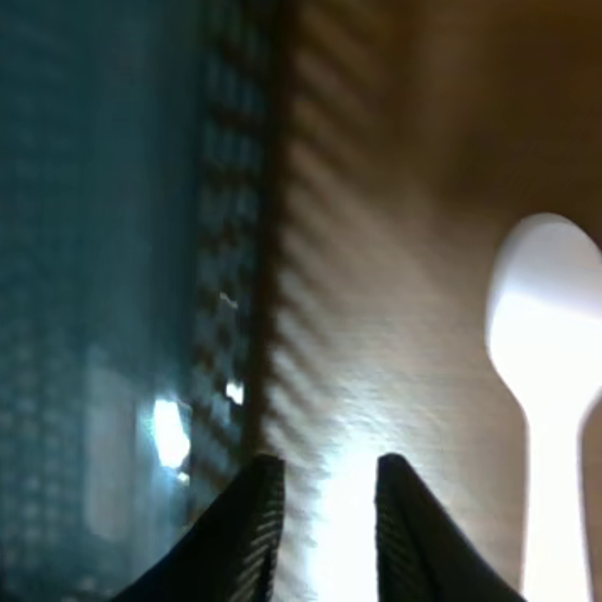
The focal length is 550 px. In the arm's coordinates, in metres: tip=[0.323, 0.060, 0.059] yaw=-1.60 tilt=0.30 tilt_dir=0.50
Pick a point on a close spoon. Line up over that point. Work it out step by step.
Close spoon: pixel (555, 311)
Spot straight below the gripper: (365, 371)
Offset right in the image ≈ 0.052 m
Offset up in the image ≈ 0.022 m
Image right, in the arm's axes = (cos(yaw), sin(yaw)) = (cos(-1.60), sin(-1.60)) = (-0.029, -1.000)
Image up, in the arm's axes = (-sin(yaw), cos(yaw)) = (1.000, -0.029)
Move = offset right × image right + offset up × image up = 0.052 × (-0.029, -1.000) + 0.022 × (1.000, -0.029) = (0.020, -0.053) m
New position = tip + move = (0.323, 0.060) + (0.020, -0.053) = (0.343, 0.007) m
Length of the move = √(0.020² + (-0.053)²) = 0.057 m
Already lined up (within 0.02 m)? 0.057 ≥ 0.02, so no
